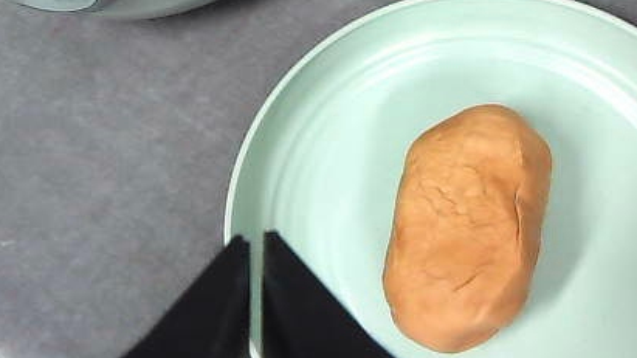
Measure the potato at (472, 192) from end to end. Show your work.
Actual span ≈ 8.7 cm
Edge pixels: (445, 350), (488, 106)
Span in pixels = √((488 − 445)² + (350 − 106)²) = 248 px
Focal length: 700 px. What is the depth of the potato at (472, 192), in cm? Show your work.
Distance = focal length × actual span / span in pixels = 700 × 8.7 / 248 = 24.6 cm
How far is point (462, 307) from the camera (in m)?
0.234
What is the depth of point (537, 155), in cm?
25.1
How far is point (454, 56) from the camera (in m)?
0.311
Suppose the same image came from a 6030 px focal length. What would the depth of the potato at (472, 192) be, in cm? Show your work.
Distance = focal length × actual span / span in pixels = 6030 × 8.7 / 248 = 211.5 cm
